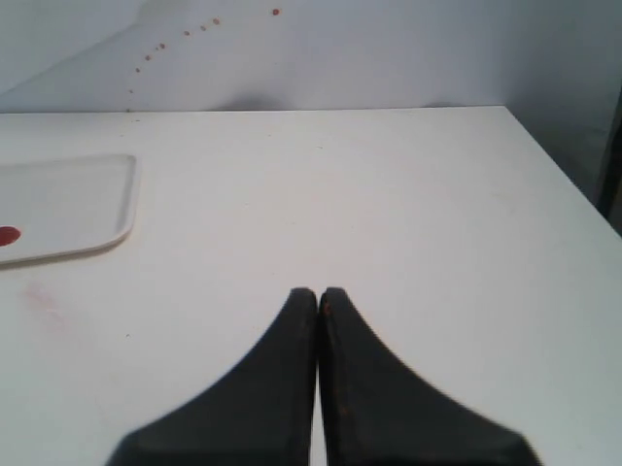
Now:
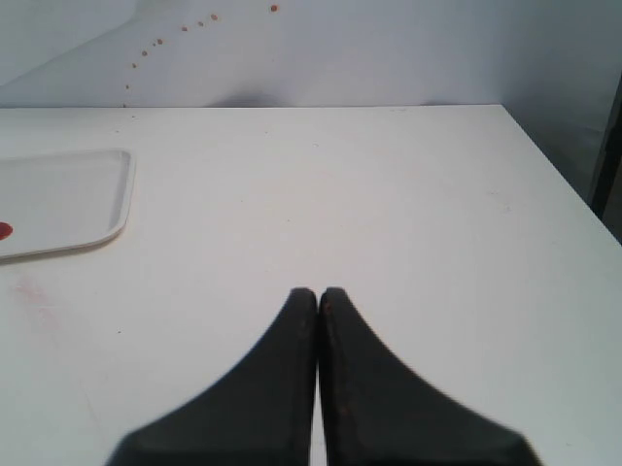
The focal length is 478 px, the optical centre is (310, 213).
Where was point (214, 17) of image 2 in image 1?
[216, 22]
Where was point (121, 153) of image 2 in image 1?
[127, 158]
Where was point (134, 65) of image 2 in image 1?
[138, 70]
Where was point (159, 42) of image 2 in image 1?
[162, 46]
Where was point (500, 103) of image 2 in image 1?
[503, 104]
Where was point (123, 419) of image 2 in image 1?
[133, 422]
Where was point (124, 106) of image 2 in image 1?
[128, 110]
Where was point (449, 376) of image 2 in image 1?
[457, 376]
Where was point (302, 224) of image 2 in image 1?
[307, 226]
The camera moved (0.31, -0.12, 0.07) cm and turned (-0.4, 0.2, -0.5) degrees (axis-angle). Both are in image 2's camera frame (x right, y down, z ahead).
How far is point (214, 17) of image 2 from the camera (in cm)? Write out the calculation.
Same point in image 1: (216, 22)
Lens distortion: small
Corrected for the turn = (216, 22) rotated by (0.4, -0.2, 0.5) degrees = (216, 17)
Shift in x = 216 - 214 = 2 px, too small to triangulate
Depth by eye: about 64.1 cm
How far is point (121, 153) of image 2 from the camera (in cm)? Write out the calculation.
Same point in image 1: (127, 158)
Lens distortion: small
Corrected for the turn = (127, 158) rotated by (0.4, -0.2, 0.5) degrees = (125, 153)
Shift in x = 125 - 121 = 4 px, too small to triangulate
Depth by eye: about 58.2 cm
